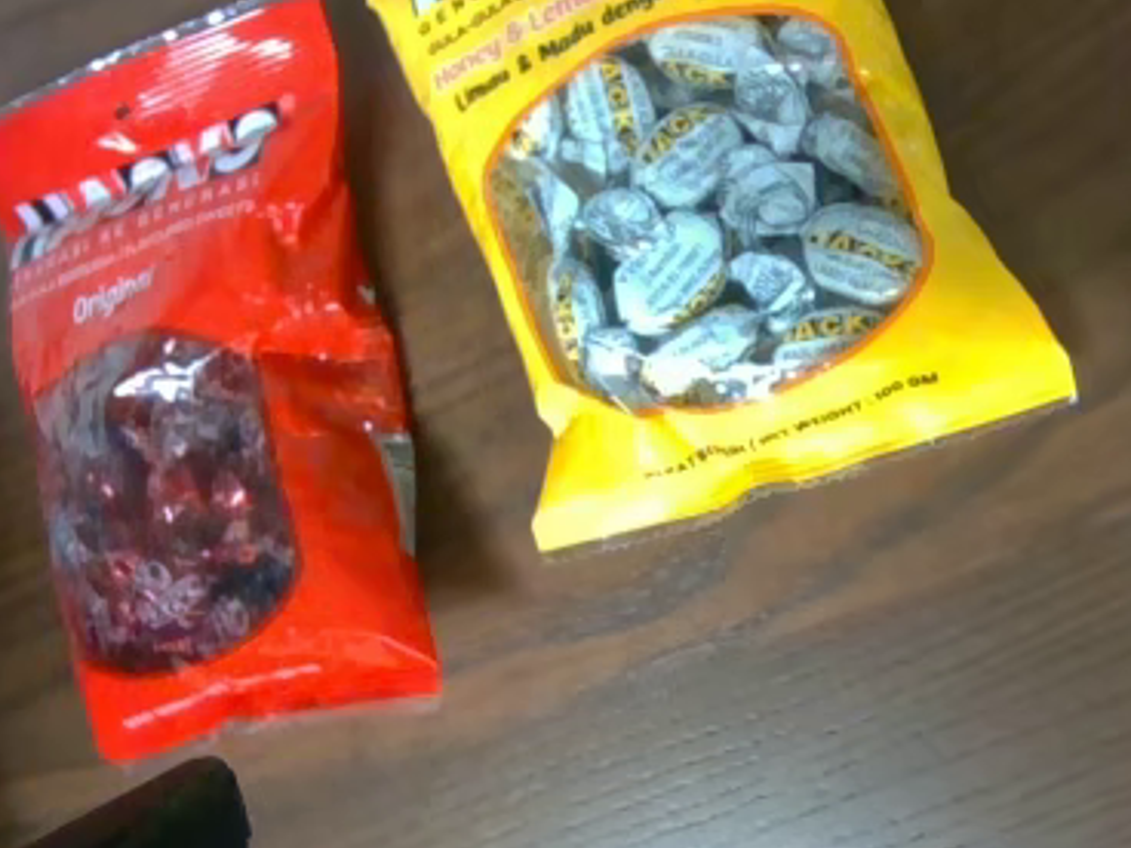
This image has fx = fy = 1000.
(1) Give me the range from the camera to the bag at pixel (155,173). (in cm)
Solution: The bag at pixel (155,173) sits 24.1 centimetres from the camera.
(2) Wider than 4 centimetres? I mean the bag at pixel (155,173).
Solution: yes
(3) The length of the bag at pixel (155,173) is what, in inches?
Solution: Along its longest axis, the bag at pixel (155,173) measures 6.3 inches.
